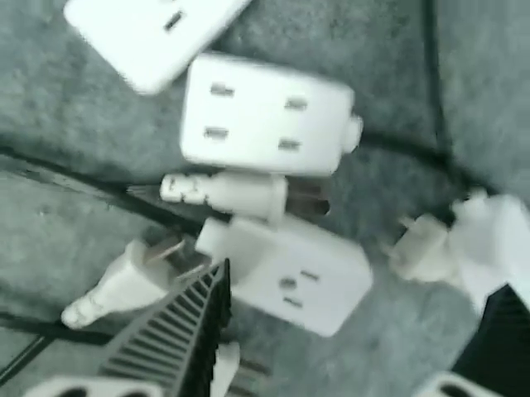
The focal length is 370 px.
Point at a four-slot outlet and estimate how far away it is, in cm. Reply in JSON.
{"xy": [266, 115], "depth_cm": 9.9}
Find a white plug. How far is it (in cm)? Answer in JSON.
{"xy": [236, 191], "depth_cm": 11.3}
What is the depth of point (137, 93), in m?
0.107
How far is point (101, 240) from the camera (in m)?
0.117
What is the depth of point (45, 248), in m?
0.115
